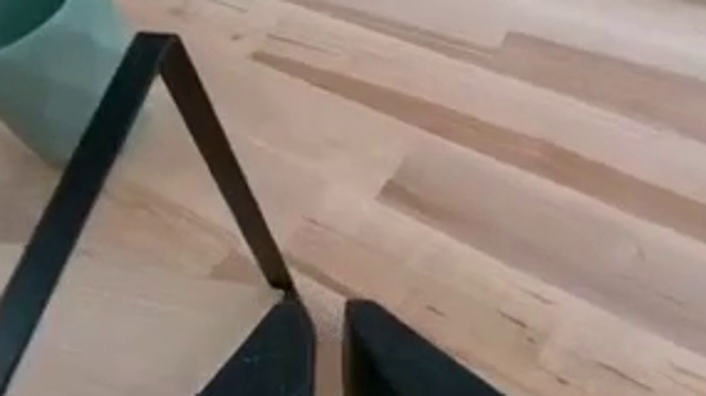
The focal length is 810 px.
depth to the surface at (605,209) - 0.346 m
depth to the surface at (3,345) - 0.163 m
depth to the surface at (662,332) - 0.313 m
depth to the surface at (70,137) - 0.388 m
